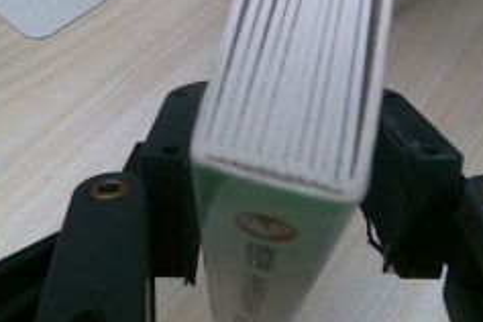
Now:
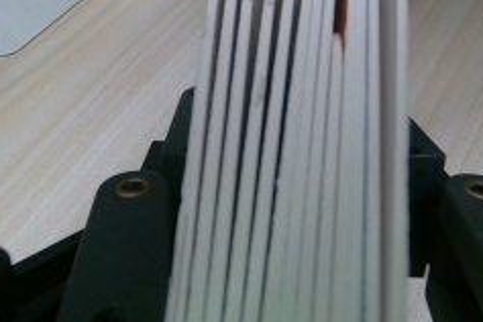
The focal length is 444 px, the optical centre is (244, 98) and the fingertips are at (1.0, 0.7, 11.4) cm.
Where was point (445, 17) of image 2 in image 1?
[450, 41]
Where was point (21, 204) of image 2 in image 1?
[42, 173]
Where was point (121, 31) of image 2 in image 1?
[147, 27]
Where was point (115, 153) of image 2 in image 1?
[135, 134]
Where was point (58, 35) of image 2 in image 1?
[88, 25]
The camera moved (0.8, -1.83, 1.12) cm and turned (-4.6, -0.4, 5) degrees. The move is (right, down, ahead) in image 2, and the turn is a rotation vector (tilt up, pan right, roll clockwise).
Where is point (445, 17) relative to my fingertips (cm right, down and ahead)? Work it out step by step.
In image 1: (450, 41)
Lens distortion: small
Without the rotation = (450, 41) rotated by (4.6, 0.4, -5) degrees = (450, -14)
Disparity in y = -14 - 17 = -31 px
Pixels from centre = -14 - 98 = -112 px
Depth = (focal length × move down - pixels from centre × move ahead) / disparity = (444 × (-1.83) - (-112) × 1.12) / (-31) = (-812.52 - (-125.44)) / (-31) = -687.08 / (-31) = 22.2 cm
Right of the camera = (x - centre x) × depth / focal length = (445 - 244) × 22.2 / 444 = 10.0 cm
Down from the camera = (y - centre y) × depth / focal length = (17 - 98) × 22.2 / 444 = -4.0 cm
From the fingertips = (right, down, depth) - fingertips = (10.0, -4.0, 22.2) - (1.0, 0.7, 11.4) = (9.0, -4.7, 10.8) cm
Between the fingers? no
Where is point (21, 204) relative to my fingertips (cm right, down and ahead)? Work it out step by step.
In image 1: (42, 173)
Lens distortion: small
Without the rotation = (42, 173) rotated by (4.6, 0.4, -5) degrees = (54, 153)
Disparity in y = 153 - 204 = -51 px
Pixels from centre = 153 - 98 = 55 px
Depth = (focal length × move down - pixels from centre × move ahead) / disparity = (444 × (-1.83) - 55 × 1.12) / (-51) = (-812.52 - 61.6) / (-51) = -874.12 / (-51) = 17.1 cm
Right of the camera = (x - centre x) × depth / focal length = (21 - 244) × 17.1 / 444 = -8.6 cm
Down from the camera = (y - centre y) × depth / focal length = (204 - 98) × 17.1 / 444 = 4.1 cm
From the fingertips = (right, down, depth) - fingertips = (-8.6, 4.1, 17.1) - (1.0, 0.7, 11.4) = (-9.6, 3.4, 5.7) cm
Between the fingers? no
